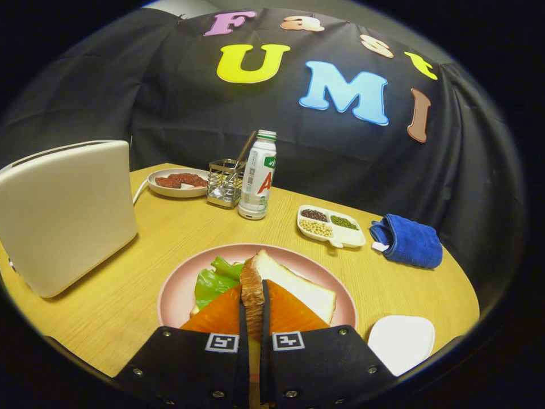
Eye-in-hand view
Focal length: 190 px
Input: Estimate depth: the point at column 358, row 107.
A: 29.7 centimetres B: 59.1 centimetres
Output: B: 59.1 centimetres
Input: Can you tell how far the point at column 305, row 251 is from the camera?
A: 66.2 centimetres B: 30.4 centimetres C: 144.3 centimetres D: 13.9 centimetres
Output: B: 30.4 centimetres
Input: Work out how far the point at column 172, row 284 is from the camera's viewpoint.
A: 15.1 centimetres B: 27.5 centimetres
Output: A: 15.1 centimetres
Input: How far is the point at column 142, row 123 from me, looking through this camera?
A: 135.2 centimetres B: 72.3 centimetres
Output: B: 72.3 centimetres
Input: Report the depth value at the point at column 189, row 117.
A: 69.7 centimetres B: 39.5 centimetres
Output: A: 69.7 centimetres
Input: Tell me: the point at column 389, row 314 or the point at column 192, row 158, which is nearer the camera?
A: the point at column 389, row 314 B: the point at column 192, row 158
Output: A: the point at column 389, row 314
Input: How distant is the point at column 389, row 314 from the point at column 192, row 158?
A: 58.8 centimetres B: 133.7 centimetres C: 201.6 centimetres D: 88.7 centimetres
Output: D: 88.7 centimetres
